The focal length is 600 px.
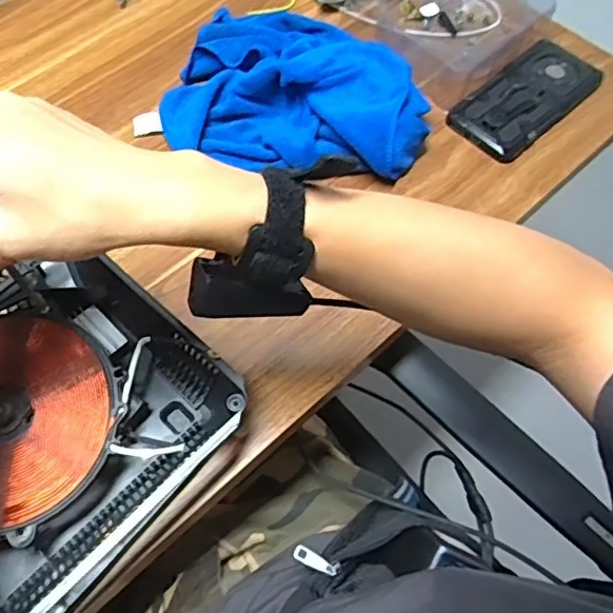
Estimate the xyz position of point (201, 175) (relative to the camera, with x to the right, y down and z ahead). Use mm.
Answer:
(-55, -67, 307)

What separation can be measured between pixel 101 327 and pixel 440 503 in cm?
47.8

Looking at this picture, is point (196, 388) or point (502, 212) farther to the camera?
point (502, 212)

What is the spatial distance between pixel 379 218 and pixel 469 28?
0.499m

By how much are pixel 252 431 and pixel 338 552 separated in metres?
0.136

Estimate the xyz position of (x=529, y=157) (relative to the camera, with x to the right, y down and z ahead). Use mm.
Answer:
(225, -152, 643)

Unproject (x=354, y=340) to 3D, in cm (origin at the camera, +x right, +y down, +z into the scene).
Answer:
(3.8, 2.9, 50.6)

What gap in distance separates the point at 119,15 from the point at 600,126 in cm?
54.1

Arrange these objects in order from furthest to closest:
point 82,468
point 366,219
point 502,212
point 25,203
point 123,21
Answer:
point 123,21 > point 502,212 > point 82,468 > point 366,219 > point 25,203

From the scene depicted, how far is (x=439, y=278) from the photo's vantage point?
32.8 centimetres

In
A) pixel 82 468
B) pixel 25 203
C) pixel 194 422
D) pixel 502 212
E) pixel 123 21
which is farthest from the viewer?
pixel 123 21

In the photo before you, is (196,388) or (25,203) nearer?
(25,203)

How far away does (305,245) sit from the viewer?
31.1 cm

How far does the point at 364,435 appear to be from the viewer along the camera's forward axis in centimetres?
77.7

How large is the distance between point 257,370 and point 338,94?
0.923ft

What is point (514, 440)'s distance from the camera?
593 mm

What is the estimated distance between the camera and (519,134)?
2.034 ft

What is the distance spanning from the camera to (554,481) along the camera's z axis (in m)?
0.578

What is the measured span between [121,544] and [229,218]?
263mm

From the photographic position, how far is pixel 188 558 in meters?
0.548

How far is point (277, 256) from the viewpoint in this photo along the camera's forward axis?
1.027 feet

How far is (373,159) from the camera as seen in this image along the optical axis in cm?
57.1

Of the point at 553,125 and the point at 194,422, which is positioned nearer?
the point at 194,422
